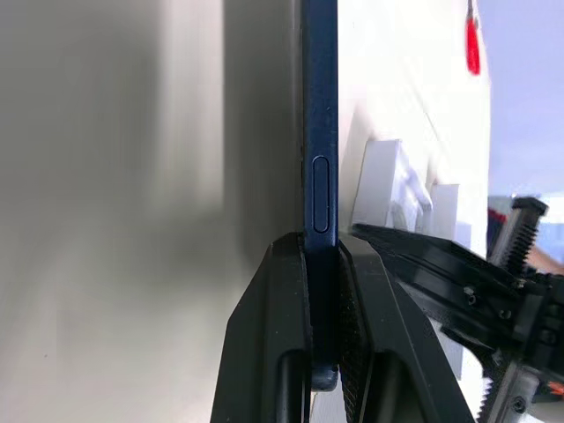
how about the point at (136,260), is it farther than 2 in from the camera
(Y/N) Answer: Y
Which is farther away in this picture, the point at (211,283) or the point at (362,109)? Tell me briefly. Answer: The point at (362,109) is further away.
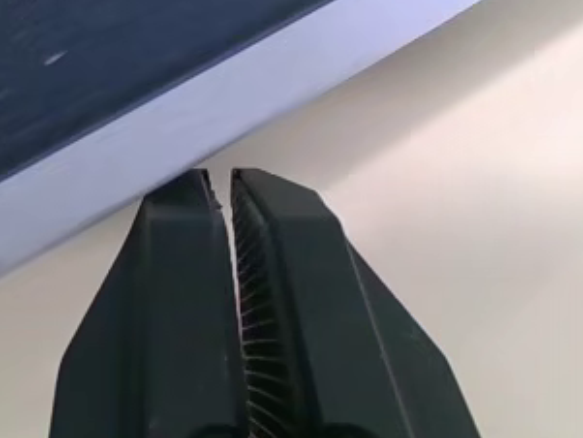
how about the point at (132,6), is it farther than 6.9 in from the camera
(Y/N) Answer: N
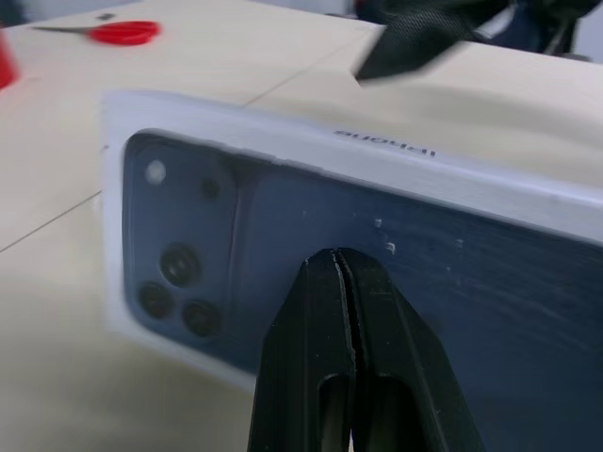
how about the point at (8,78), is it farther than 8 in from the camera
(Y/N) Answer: Y
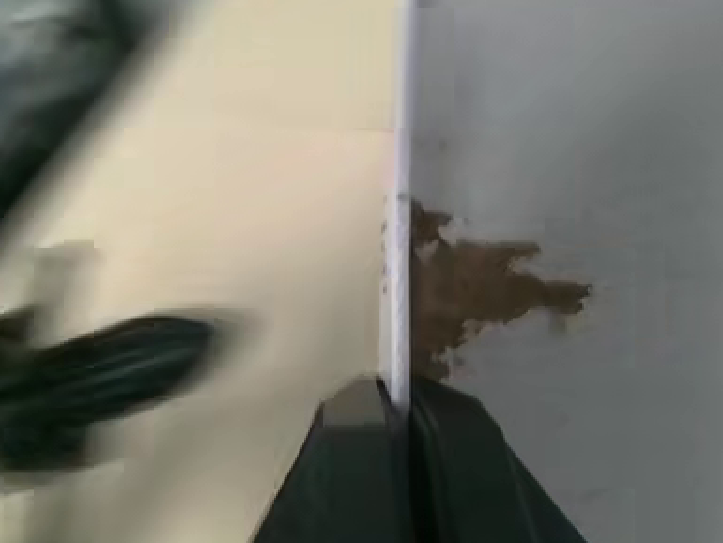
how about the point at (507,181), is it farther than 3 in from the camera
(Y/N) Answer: Y
